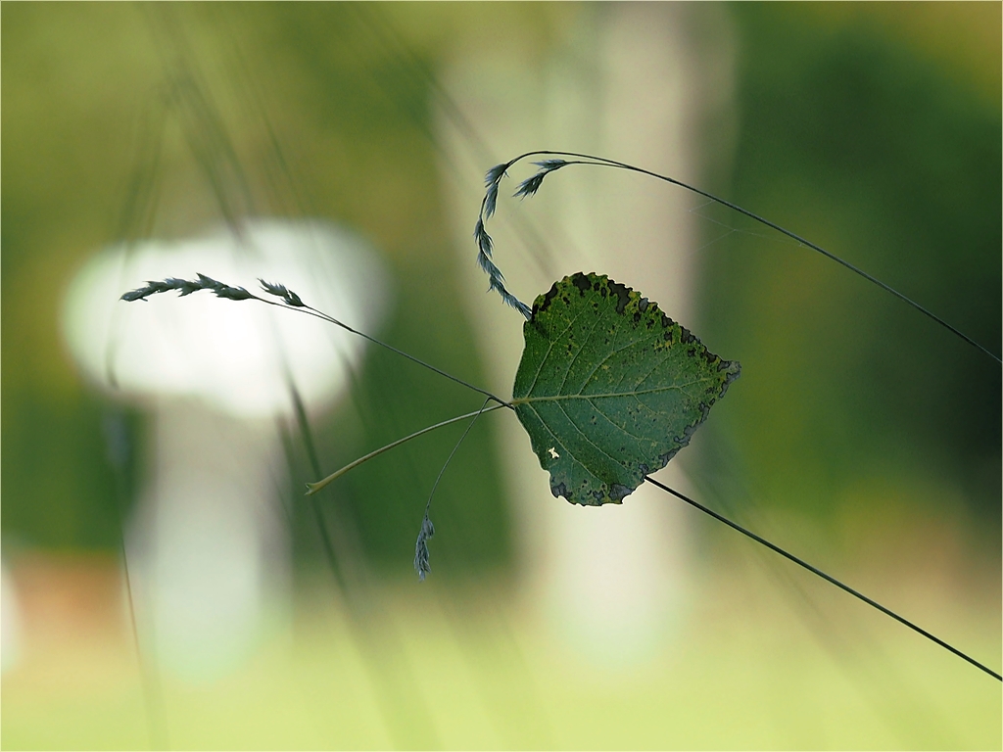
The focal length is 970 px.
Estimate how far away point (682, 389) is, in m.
0.23
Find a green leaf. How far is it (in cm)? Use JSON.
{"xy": [610, 387], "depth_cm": 23.7}
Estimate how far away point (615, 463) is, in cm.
23.2
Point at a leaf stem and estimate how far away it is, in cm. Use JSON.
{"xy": [395, 444], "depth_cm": 20.9}
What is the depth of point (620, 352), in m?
0.24
